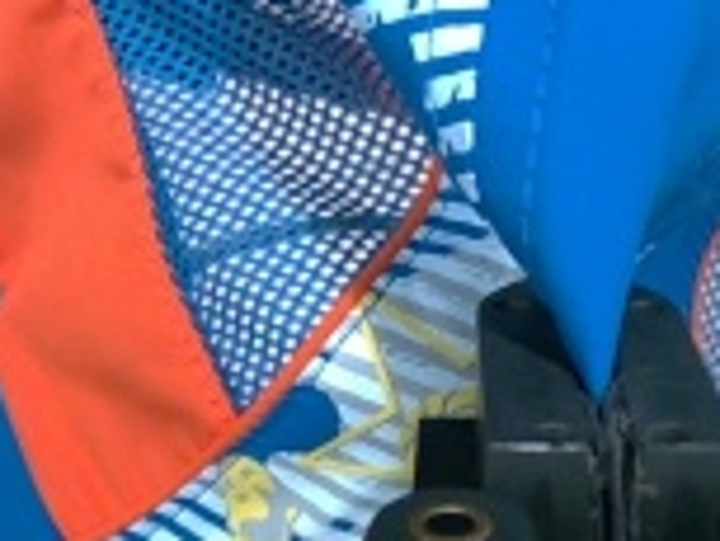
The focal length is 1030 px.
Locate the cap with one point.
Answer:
(430, 134)

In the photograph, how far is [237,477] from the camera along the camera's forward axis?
5.42 inches

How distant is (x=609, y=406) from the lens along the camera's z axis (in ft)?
0.280

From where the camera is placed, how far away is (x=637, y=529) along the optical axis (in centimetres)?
7.7

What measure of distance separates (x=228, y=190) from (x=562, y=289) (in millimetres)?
63

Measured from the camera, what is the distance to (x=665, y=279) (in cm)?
13.3

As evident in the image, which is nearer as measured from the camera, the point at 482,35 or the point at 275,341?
the point at 482,35

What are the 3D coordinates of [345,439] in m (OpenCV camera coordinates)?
(-0.001, 0.022, 0.133)

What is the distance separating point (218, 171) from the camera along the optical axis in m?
0.141

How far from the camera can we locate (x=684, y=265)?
133 millimetres

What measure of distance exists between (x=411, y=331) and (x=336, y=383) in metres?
0.012

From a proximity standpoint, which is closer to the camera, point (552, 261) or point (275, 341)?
point (552, 261)

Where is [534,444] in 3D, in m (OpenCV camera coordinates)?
(0.014, 0.014, 0.080)

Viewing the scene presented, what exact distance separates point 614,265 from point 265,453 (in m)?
0.062

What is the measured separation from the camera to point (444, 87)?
94mm

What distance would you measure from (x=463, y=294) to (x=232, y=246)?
3.3 centimetres

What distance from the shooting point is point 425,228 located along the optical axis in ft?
0.427
